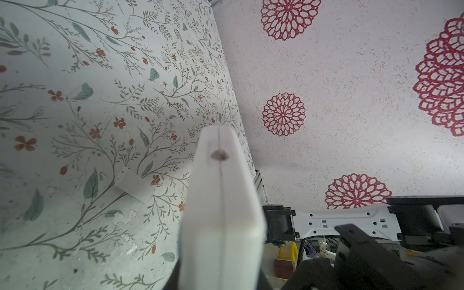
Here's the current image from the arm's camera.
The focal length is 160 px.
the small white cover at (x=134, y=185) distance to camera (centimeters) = 22.7
